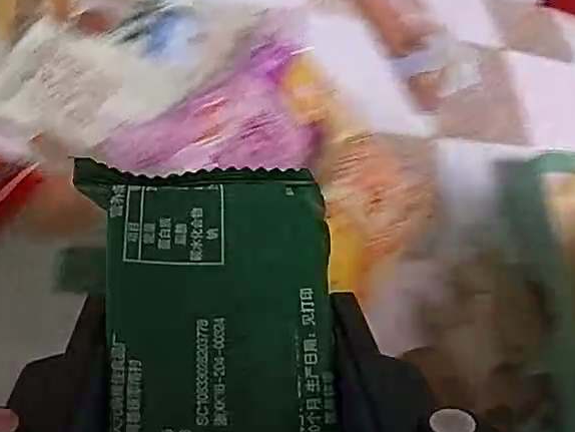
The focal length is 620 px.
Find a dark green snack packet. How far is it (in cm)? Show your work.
Position in the image: (220, 338)
Opposite edges: (109, 361), (333, 347)
Size in pixels = √((333 − 109)² + (361 − 347)²) = 224 px
Real size ≈ 3.8 cm
Distance from the camera = focal length × real size ÷ size in pixels = 620 × 3.8 ÷ 224 = 10.5 cm
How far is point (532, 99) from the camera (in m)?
0.309
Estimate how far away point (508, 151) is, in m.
0.286
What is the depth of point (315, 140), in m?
0.227
